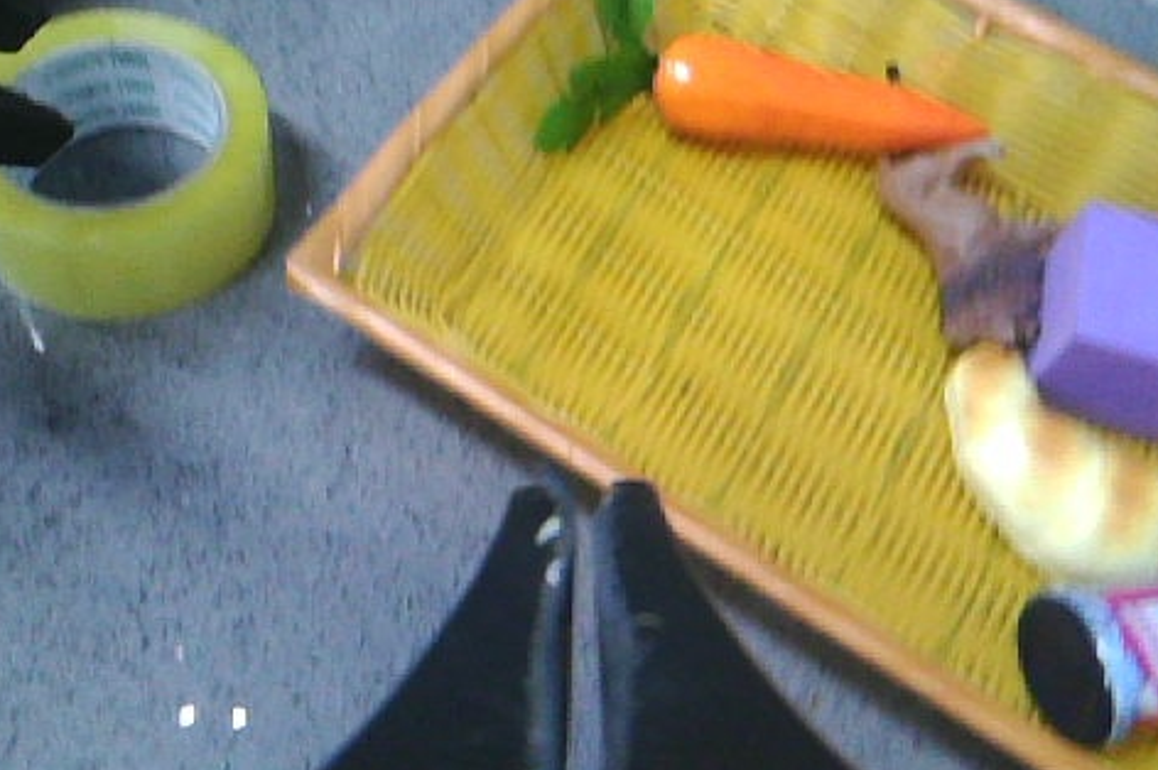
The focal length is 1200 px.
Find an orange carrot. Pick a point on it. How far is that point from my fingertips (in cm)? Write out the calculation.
Where the fingertips would meet: at (583, 569), depth ≈ 11.7 cm
Orange carrot: at (722, 87), depth ≈ 48.5 cm
Forward = object depth - fingertip depth = 48.5 - 11.7 = 36.8 cm
Right of the fingertips ≈ 5.8 cm
Down from the fingertips ≈ -9.5 cm
Straight-line distance = √(forward² + right² + down²) = √(36.8² + 5.8² + (-9.5)²) = 38.4 cm
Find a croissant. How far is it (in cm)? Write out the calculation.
Pixel: (1083, 503)
Edges: (1052, 571), (1116, 439)
Size in pixels = √((1116 - 1052)² + (571 - 439)²) = 147 px
Real size ≈ 5.1 cm
Distance = focal length × real size / size in pixels = 1200 × 5.1 / 147 = 41.6 cm
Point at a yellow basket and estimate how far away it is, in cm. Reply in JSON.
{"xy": [700, 320], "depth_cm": 46.2}
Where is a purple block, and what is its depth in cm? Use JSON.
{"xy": [1142, 349], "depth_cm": 41.3}
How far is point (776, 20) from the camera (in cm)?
53.6
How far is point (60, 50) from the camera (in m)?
0.445
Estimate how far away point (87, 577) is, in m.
0.385
